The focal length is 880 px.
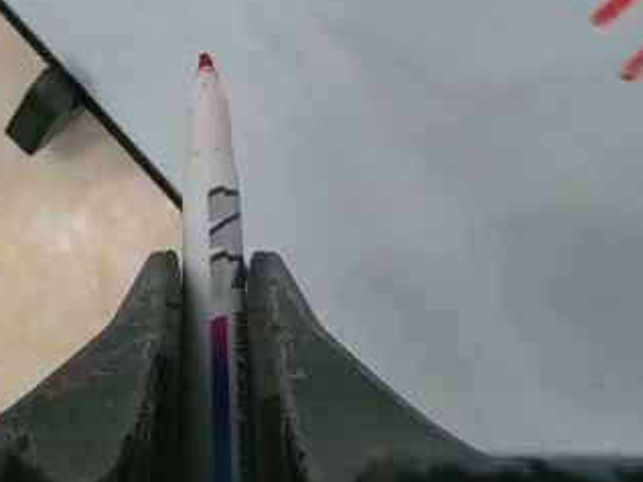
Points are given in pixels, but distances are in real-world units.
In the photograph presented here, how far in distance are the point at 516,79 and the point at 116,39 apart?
12.6cm

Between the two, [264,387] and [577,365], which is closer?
[264,387]

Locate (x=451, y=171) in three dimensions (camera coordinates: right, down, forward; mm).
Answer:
(30, -17, 207)

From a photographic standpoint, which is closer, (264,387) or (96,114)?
(264,387)

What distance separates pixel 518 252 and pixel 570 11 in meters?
0.06

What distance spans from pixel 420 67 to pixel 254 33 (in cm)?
4.8

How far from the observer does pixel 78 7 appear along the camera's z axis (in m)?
0.26

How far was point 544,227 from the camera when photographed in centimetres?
20.0

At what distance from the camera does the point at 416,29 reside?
0.624 feet

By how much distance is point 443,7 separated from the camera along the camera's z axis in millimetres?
184

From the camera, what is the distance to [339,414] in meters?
0.08

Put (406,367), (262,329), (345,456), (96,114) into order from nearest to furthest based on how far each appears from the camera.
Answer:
(345,456) → (262,329) → (406,367) → (96,114)

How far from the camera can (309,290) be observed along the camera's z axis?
0.863 ft

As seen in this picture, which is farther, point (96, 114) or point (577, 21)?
point (96, 114)

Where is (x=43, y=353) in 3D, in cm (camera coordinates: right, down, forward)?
(-9.7, 3.9, 30.3)

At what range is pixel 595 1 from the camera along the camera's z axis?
164 mm

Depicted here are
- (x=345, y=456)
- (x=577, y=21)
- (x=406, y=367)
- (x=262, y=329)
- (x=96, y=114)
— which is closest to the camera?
(x=345, y=456)

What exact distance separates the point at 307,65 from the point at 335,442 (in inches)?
5.95

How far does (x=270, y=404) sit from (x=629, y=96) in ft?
0.38

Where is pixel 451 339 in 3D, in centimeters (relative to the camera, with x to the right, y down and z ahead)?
(3.3, 2.5, 23.8)

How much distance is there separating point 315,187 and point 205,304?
0.396ft

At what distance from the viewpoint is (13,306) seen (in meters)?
0.30

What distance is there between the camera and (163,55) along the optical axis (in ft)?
0.80
